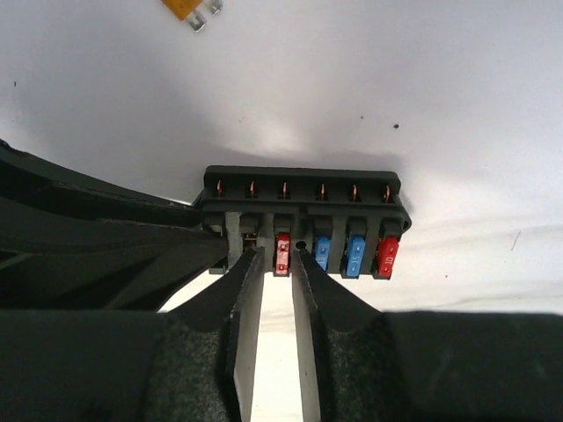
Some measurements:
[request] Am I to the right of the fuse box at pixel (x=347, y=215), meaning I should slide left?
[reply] Nope
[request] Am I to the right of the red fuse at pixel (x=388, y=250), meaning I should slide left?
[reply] Nope
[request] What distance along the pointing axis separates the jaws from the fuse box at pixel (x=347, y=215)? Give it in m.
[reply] 0.016
